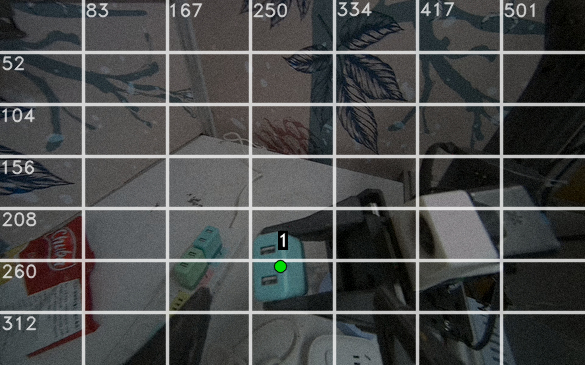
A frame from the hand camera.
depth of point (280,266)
134 mm

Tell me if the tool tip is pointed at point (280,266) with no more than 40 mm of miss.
Yes

